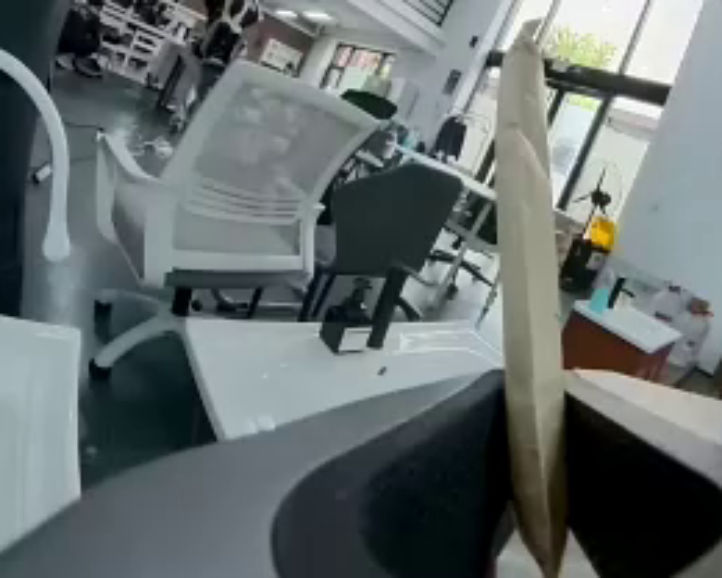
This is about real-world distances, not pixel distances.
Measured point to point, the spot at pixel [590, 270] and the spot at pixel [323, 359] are 4.41 meters apart.
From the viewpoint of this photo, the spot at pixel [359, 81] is 6.84 meters away.
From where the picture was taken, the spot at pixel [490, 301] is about 2.82 meters away.
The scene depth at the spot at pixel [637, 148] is 4.02 meters.
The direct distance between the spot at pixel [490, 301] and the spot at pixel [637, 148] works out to 3.14 meters.
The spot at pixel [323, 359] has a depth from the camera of 0.80 meters.
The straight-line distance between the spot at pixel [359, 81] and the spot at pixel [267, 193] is 6.62 meters.
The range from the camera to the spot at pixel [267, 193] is 1.09 meters.
